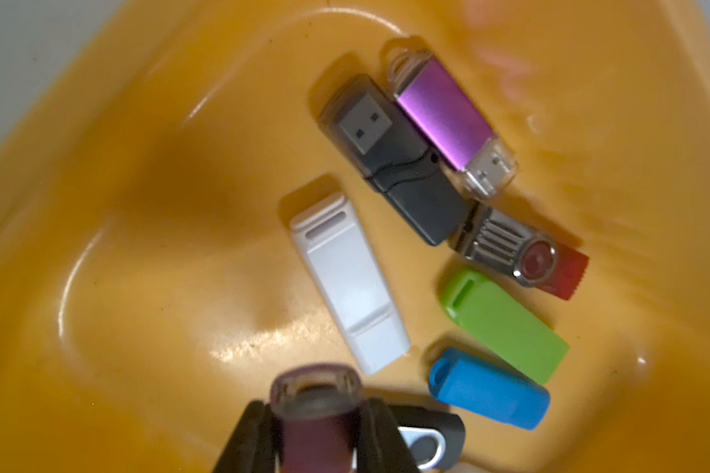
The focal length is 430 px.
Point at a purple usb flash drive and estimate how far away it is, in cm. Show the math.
Position in the image: (314, 445)
Edges: (279, 431), (355, 417)
Size in the image = √((355 − 279)² + (431 − 417)²) = 77 px
Real size ≈ 1.5 cm
Depth = focal length × real size / size in the image = 430 × 1.5 / 77 = 8.4 cm
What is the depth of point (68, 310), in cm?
11.9
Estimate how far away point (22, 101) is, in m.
0.105
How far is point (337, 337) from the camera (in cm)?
14.2
